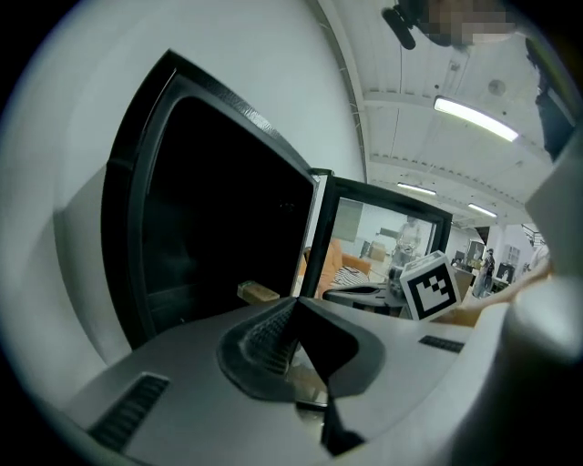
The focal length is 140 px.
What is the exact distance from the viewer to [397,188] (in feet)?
12.091

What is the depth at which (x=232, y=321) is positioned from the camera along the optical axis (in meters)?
0.061

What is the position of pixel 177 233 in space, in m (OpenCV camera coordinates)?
(-0.327, 0.011, 0.317)

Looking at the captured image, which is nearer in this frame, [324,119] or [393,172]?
[324,119]

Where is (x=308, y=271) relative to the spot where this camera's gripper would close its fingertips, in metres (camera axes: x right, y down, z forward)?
(0.028, 0.055, 0.234)

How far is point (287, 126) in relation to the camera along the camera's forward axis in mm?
677

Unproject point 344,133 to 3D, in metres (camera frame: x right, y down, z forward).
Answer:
(0.665, -1.274, 1.551)

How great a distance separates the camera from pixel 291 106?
2.103 feet

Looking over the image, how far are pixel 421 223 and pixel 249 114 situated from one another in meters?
0.435

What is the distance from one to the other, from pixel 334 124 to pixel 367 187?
1377mm

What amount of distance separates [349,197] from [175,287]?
1.778ft

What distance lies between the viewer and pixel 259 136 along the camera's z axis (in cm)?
15.6

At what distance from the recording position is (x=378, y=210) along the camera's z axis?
0.334 metres

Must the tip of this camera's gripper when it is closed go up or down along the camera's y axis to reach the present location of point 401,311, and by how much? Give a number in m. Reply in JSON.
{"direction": "down", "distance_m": 0.057}

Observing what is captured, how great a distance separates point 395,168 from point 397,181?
2.956 feet

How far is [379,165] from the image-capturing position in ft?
9.803

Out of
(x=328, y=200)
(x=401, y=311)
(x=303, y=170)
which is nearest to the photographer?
(x=401, y=311)

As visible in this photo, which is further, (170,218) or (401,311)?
(170,218)

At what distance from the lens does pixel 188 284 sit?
0.341m

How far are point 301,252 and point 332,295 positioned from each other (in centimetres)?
17.6

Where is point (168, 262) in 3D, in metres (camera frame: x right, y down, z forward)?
(-0.353, 0.093, 0.301)

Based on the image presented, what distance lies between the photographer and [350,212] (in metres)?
0.346

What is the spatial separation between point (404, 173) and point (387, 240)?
3910mm

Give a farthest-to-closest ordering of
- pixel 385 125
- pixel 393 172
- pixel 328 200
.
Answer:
pixel 393 172 → pixel 385 125 → pixel 328 200

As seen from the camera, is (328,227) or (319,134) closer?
(328,227)

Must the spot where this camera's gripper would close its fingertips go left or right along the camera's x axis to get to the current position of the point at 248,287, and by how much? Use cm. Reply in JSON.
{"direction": "left", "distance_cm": 13.5}

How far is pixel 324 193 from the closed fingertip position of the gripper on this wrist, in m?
0.269
